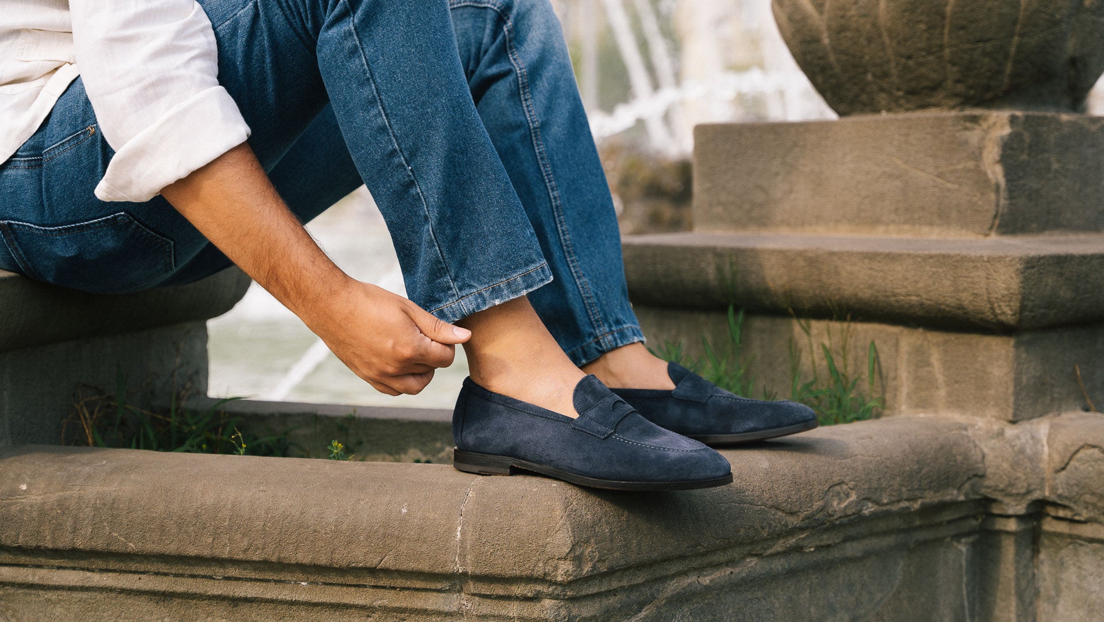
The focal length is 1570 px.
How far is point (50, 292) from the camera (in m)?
1.787
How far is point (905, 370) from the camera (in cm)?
205.9
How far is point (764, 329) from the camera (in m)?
2.241
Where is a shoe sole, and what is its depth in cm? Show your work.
Pixel: (572, 477)
Opposite edges: (453, 460), (731, 482)
Apparent size = sqrt((731 - 453)^2 + (482 - 460)^2) = 279 px
Real size ≈ 28.3 cm
Depth = focal length * real size / apparent size = 1570 * 28.3 / 279 = 159.3 cm
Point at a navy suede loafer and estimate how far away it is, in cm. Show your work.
Pixel: (579, 442)
Opposite edges: (453, 422), (731, 469)
Apparent size = sqrt((731 - 453)^2 + (469 - 422)^2) = 282 px
Real size ≈ 27.7 cm
Depth = focal length * real size / apparent size = 1570 * 27.7 / 282 = 154.2 cm
